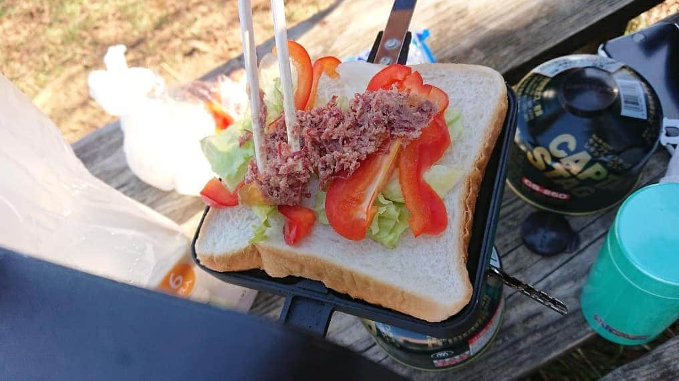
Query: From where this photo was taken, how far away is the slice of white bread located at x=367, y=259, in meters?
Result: Approximately 0.321 m.
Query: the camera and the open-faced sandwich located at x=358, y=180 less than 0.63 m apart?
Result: Yes.
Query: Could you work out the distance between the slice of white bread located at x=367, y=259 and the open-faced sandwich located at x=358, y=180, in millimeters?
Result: 35 mm or so.
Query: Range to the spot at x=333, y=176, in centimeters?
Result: Roughly 31.3 cm.
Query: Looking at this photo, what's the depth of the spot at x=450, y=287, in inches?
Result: Looks like 12.0 in.
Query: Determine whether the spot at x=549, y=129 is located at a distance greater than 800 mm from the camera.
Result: No.
